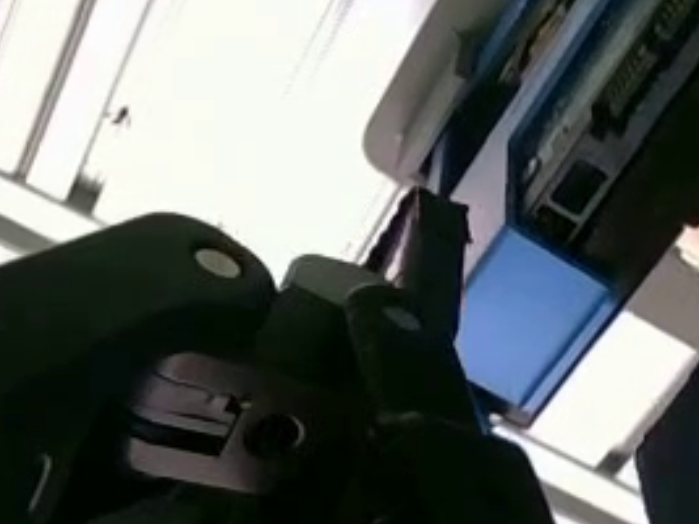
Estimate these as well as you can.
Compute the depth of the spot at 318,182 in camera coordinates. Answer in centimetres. 33.1
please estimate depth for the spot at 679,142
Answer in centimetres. 15.0
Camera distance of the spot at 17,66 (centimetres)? 32.8
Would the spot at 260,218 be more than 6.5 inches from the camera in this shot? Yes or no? yes
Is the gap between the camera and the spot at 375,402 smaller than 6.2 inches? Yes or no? yes
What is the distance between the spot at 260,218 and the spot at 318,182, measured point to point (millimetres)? 23
